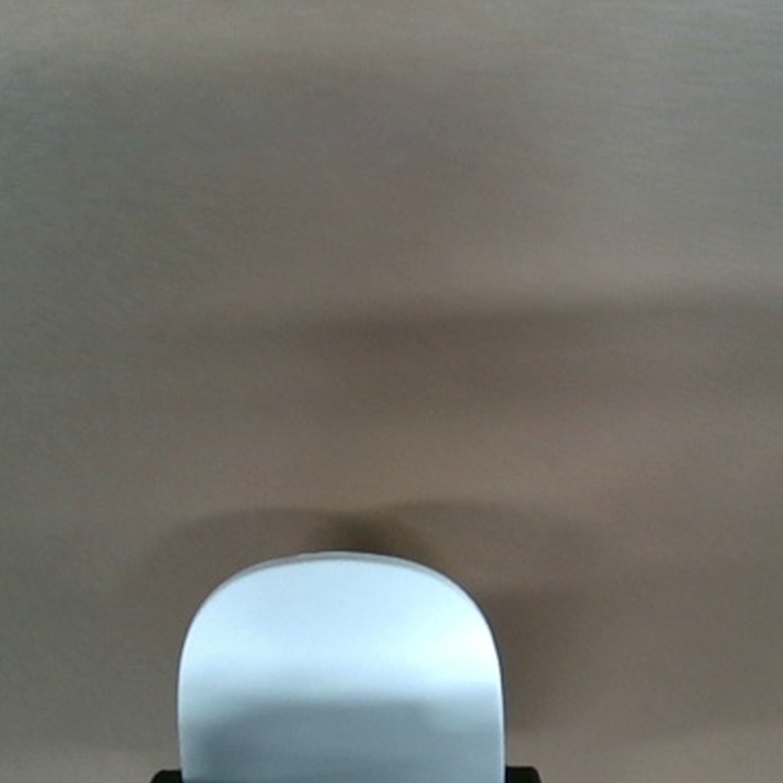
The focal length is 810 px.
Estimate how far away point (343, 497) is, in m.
0.159
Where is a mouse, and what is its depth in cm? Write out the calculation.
Location: (343, 687)
Edge pixels: (182, 772), (504, 772)
Apparent size = 504 - 182 = 322 px
Real size ≈ 5.9 cm
Distance from the camera = focal length × real size / apparent size = 810 × 5.9 / 322 = 14.8 cm
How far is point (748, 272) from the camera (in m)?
0.138
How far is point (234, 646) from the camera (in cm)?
14.1
